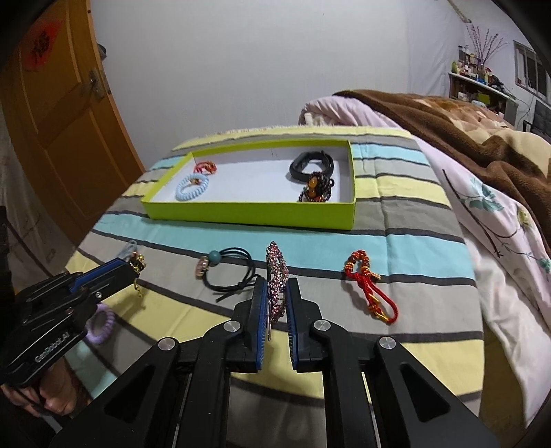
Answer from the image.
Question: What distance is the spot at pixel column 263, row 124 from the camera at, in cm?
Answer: It's 127.0 centimetres away.

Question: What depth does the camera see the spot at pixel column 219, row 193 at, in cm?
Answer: Maybe 28.7 centimetres.

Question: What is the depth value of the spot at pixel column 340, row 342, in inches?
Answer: The spot at pixel column 340, row 342 sits about 2.6 inches away.

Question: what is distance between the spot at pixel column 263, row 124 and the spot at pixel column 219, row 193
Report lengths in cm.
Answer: About 117.7 centimetres, straight-line.

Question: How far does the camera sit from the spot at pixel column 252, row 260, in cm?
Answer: That's 19.3 centimetres.

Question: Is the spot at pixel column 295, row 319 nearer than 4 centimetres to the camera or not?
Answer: No

